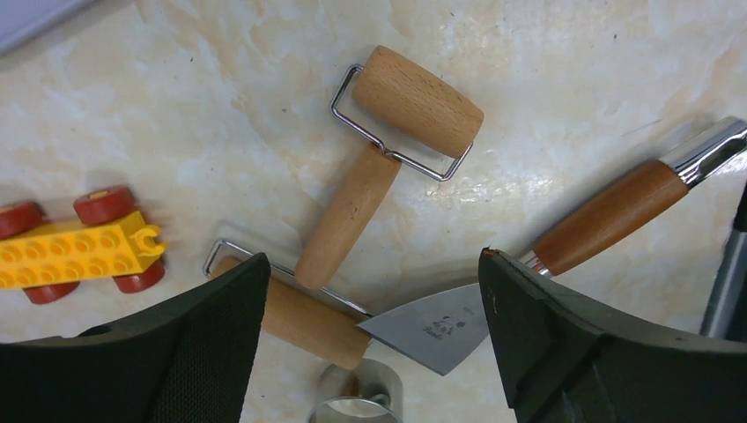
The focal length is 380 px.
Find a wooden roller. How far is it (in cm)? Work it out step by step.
Position in the image: (306, 323)
Edges: (301, 347), (323, 304)
Apparent size = sqrt((323 - 301)**2 + (347 - 304)**2) = 48 px
Physical size ~ 2.9 cm
Depth = focal length * physical size / apparent size = 380 * 2.9 / 48 = 23.0 cm
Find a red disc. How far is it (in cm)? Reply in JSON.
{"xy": [105, 204], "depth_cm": 20.8}
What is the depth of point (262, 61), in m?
0.193
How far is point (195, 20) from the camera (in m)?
0.186
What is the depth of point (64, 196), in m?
0.233
